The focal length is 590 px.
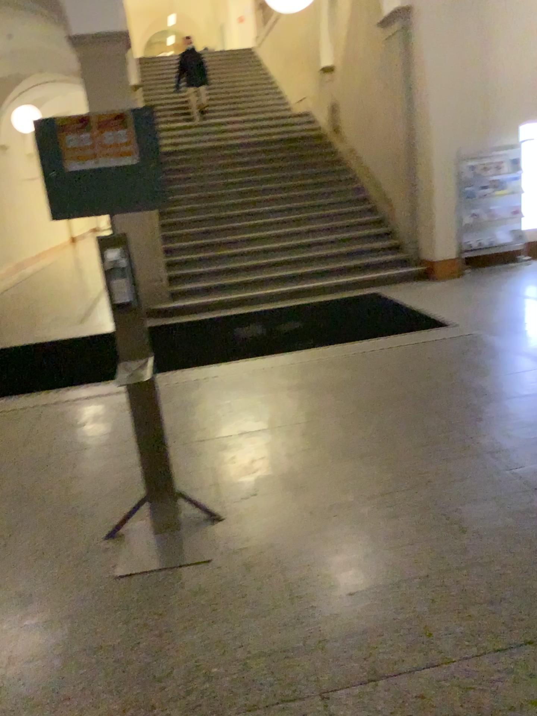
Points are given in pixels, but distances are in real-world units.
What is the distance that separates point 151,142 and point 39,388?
298 cm

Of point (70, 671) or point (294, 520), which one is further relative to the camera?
point (294, 520)

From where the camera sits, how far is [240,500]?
9.34ft

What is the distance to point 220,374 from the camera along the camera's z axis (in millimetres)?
4691

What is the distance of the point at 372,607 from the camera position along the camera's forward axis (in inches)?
81.1

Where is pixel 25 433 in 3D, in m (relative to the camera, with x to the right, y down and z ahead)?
(-1.63, 0.56, 3.98)

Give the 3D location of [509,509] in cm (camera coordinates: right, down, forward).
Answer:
(103, 68, 252)

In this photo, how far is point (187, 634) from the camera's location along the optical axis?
203 centimetres

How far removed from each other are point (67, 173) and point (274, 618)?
190 centimetres

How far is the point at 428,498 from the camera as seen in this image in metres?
2.68

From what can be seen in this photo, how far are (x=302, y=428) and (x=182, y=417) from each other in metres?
0.86

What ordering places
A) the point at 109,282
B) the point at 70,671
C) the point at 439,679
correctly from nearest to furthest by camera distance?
the point at 439,679 → the point at 70,671 → the point at 109,282

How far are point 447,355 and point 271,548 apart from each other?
2.64 meters

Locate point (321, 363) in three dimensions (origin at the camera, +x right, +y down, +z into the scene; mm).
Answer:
(435, 108, 4734)

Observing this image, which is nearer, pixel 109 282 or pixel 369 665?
pixel 369 665

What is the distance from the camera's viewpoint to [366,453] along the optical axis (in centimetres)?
318

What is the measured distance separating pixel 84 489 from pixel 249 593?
51.5 inches

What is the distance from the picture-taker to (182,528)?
264cm

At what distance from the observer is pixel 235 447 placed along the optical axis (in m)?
3.41

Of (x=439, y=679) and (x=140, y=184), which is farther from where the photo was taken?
(x=140, y=184)

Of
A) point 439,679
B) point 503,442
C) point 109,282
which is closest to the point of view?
point 439,679

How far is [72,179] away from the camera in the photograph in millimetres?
2449

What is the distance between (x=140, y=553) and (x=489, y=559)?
1403 millimetres
